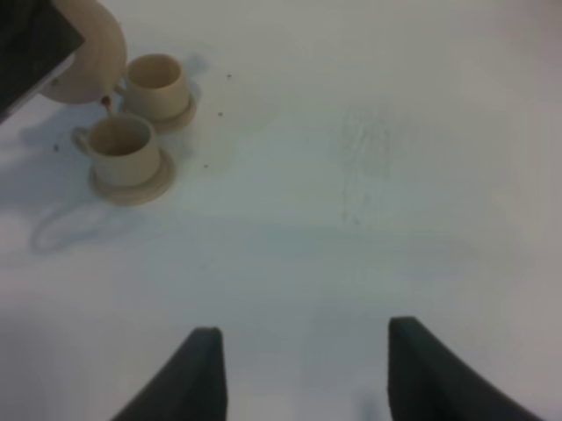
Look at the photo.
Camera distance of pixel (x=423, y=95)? 56.7 centimeters.
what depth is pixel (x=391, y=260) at 43.8 centimeters.
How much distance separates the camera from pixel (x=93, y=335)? 38.9 centimeters.
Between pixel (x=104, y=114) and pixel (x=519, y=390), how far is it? 43.3 centimeters.
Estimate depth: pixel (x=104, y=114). 53.0 centimeters.
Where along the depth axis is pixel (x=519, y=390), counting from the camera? 37.6 centimeters.
